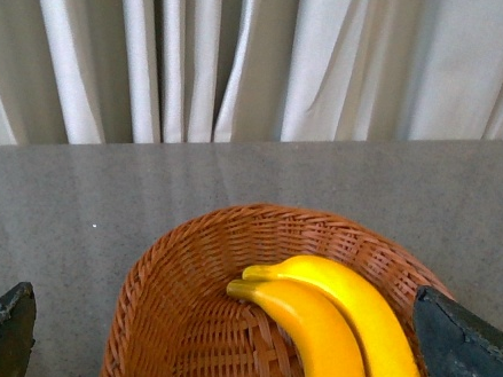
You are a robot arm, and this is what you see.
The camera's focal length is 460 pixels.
Question: For the wicker basket @ column 165, row 375, what's the left/right correction for the gripper? Reply in plain English.
Answer: 0.9 in left to line up with the wicker basket @ column 165, row 375.

Question: Forward gap along the gripper's pointing direction between gripper tips and the wicker basket @ column 165, row 375? Reply in plain English.
Answer: Estimated 5.6 in.

Question: Determine, in the wrist camera frame, whether the TCP must shift up or down to point straight at the wicker basket @ column 165, row 375. Reply in plain English.
Answer: Nudge it down.

